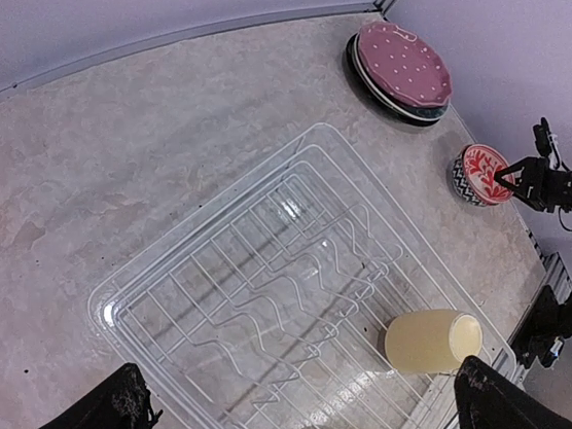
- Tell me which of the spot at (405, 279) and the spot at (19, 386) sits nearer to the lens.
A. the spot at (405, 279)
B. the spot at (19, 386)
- B
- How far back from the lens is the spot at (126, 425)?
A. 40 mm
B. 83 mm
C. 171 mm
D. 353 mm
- B
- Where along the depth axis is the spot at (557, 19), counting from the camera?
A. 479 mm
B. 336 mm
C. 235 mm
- A
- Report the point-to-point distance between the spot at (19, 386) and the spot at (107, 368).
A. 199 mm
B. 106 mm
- B
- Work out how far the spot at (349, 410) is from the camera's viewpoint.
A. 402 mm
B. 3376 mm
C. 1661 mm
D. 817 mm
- A
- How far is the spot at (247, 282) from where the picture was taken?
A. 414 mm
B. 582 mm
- A
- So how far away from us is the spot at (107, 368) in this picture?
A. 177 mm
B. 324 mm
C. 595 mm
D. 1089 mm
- B
